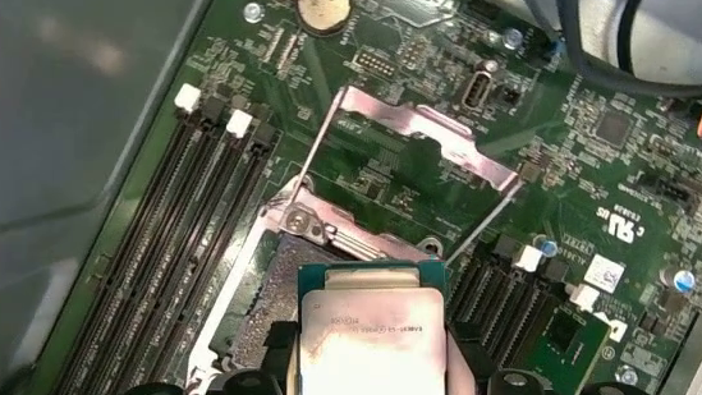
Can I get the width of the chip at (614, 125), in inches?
0.5 in
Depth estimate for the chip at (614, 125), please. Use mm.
198 mm
